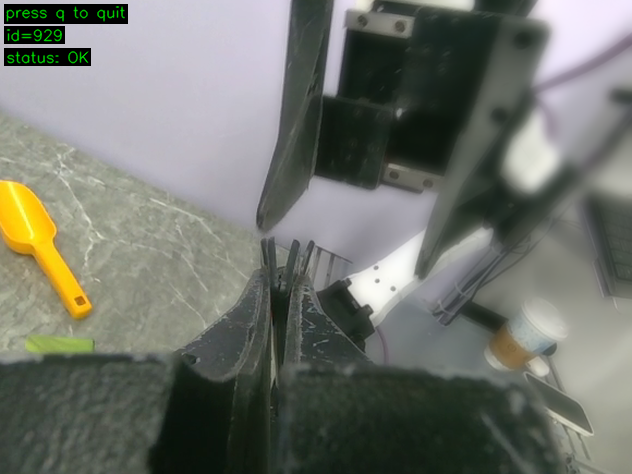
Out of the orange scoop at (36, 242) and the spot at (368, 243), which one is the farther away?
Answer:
the spot at (368, 243)
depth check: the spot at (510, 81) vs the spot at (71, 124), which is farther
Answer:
the spot at (71, 124)
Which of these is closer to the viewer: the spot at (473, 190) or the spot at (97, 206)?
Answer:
the spot at (473, 190)
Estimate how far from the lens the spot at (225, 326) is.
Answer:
97 mm
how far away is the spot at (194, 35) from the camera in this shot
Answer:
677 mm
